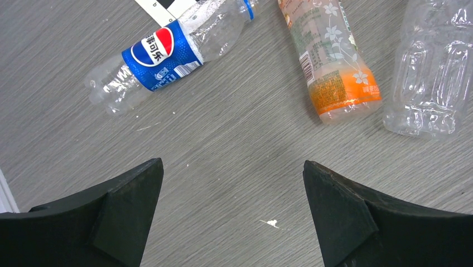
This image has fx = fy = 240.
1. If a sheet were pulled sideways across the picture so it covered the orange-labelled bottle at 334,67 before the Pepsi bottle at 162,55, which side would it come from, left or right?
right
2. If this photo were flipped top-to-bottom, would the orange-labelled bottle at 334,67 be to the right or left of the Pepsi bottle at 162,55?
right
